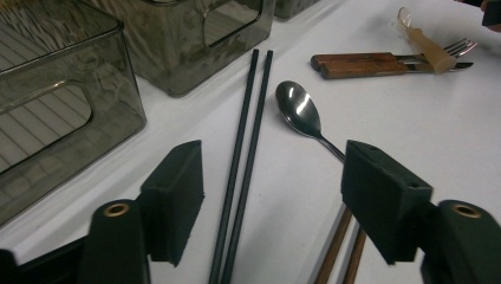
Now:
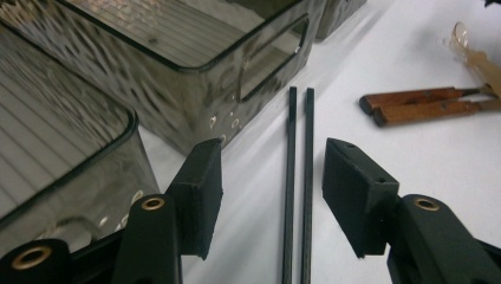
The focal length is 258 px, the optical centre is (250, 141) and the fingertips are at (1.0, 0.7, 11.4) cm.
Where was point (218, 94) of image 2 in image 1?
[185, 32]
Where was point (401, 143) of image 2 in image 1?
[342, 91]
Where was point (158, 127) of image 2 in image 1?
[144, 68]
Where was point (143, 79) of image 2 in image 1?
[130, 23]
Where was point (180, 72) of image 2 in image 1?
[153, 5]
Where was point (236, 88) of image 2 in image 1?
[201, 34]
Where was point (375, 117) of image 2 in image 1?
[322, 72]
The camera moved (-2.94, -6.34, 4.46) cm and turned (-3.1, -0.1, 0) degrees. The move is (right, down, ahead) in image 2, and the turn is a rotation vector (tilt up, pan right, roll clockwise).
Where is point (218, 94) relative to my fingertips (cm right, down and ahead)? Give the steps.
In image 1: (185, 32)
Lens distortion: small
Without the rotation = (185, 32) rotated by (3.1, 0.1, 0) degrees = (184, 15)
Parallax in y = 15 − 94 = -79 px
Pixels from centre = 15 − 141 = -126 px
Depth = (focal length × move down − pixels from centre × move ahead) ÷ parallax = (258 × (-6.34) − (-126) × 4.46) ÷ (-79) = (-1635.72 − (-561.96)) ÷ (-79) = -1073.76 ÷ (-79) = 13.6 cm
Right of the camera = (x − centre x) × depth ÷ focal length = (218 − 250) × 13.6 ÷ 258 = -1.7 cm
Down from the camera = (y − centre y) × depth ÷ focal length = (94 − 141) × 13.6 ÷ 258 = -2.5 cm
Offset = (right, down, depth) − fingertips = (-1.7, -2.5, 13.6) − (1.0, 0.7, 11.4) = (-2.7, -3.2, 2.2) cm
If I closed now, would that point be between the fingertips? no
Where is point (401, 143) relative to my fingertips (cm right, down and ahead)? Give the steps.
In image 1: (342, 91)
Lens distortion: small
Without the rotation = (342, 91) rotated by (3.1, 0.1, 0) degrees = (344, 76)
Parallax in y = 76 − 143 = -67 px
Pixels from centre = 76 − 141 = -65 px
Depth = (focal length × move down − pixels from centre × move ahead) ÷ parallax = (258 × (-6.34) − (-65) × 4.46) ÷ (-67) = (-1635.72 − (-289.9)) ÷ (-67) = -1345.82 ÷ (-67) = 20.1 cm
Right of the camera = (x − centre x) × depth ÷ focal length = (401 − 250) × 20.1 ÷ 258 = 11.8 cm
Down from the camera = (y − centre y) × depth ÷ focal length = (143 − 141) × 20.1 ÷ 258 = 0.2 cm
Offset = (right, down, depth) − fingertips = (11.8, 0.2, 20.1) − (1.0, 0.7, 11.4) = (10.8, -0.5, 8.7) cm
If I closed now, would that point be between the fingertips? no
